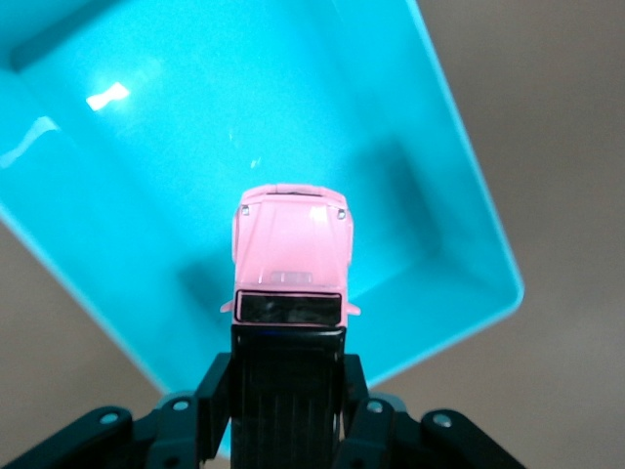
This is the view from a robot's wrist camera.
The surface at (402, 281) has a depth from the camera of 31.4 centimeters.
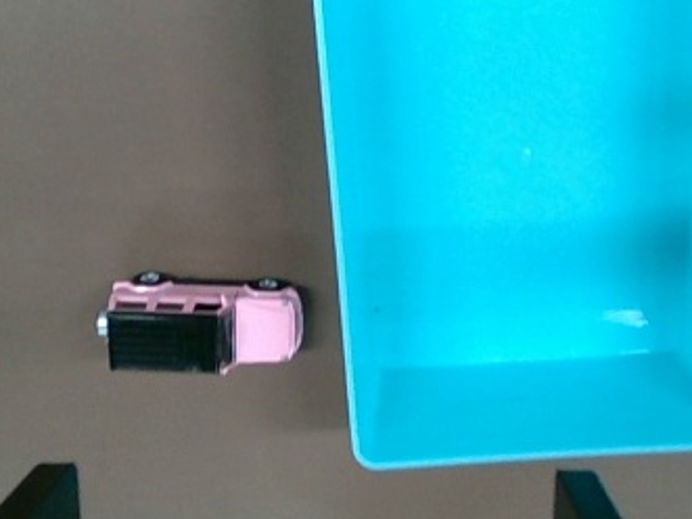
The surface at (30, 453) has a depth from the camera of 58.9 centimeters.
